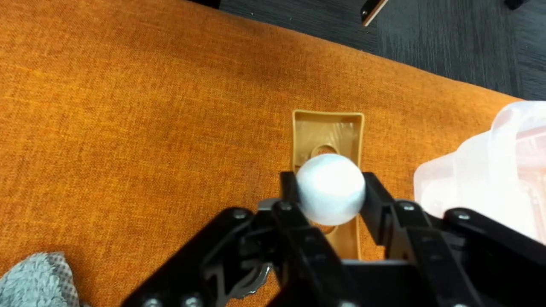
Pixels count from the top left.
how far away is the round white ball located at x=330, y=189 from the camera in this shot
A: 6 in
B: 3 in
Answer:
A: 6 in
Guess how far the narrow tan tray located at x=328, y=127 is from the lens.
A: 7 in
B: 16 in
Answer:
A: 7 in
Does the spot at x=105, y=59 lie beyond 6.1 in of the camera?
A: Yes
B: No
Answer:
A: Yes
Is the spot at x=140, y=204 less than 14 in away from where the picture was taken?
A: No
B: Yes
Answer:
B: Yes
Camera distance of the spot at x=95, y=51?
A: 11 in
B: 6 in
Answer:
A: 11 in
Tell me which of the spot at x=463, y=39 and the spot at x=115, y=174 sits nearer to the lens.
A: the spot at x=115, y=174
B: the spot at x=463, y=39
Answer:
A: the spot at x=115, y=174
